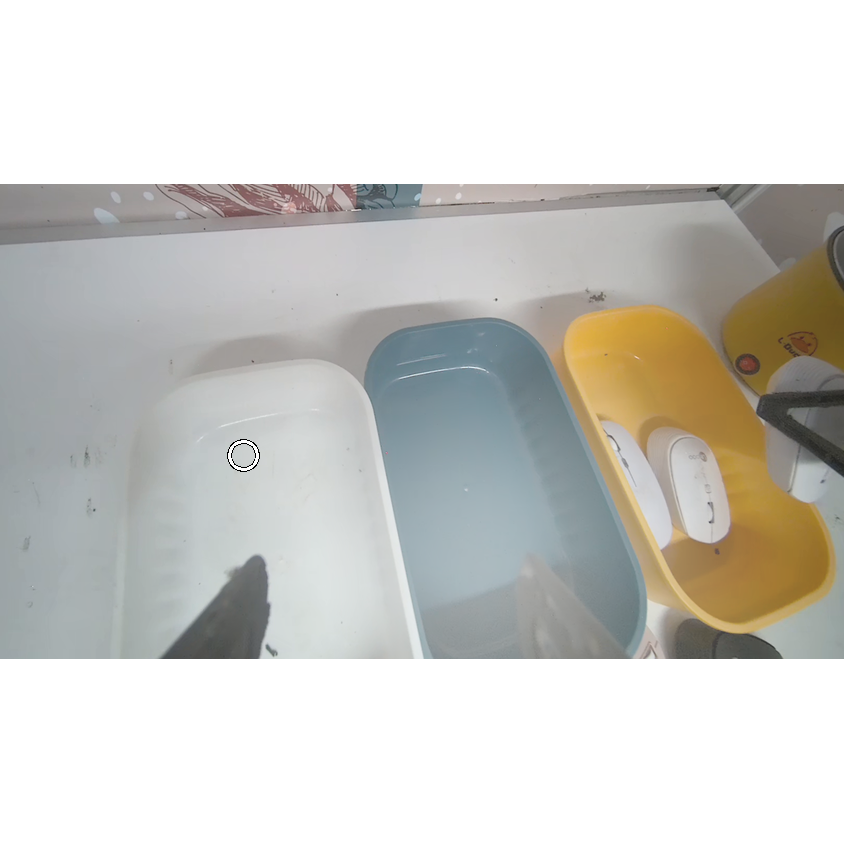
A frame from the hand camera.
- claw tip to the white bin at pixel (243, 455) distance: 231 millimeters
